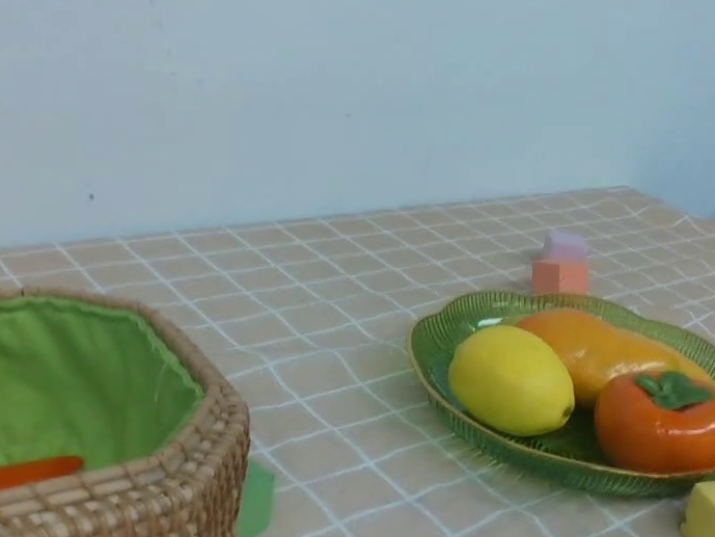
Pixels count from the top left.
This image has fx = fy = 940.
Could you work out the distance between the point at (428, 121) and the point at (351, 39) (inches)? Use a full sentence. In the real scene, the point at (428, 121) and the point at (351, 39) are separated by 5.5 inches, point to point.
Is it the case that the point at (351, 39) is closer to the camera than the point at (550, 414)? no
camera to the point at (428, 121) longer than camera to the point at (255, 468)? yes
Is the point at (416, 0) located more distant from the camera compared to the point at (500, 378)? yes
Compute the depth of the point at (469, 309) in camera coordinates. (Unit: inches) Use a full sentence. In camera coordinates, the point at (469, 309) has a depth of 29.1 inches.
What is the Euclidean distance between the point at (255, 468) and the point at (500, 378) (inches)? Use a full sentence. The straight-line distance between the point at (255, 468) and the point at (500, 378) is 6.7 inches.
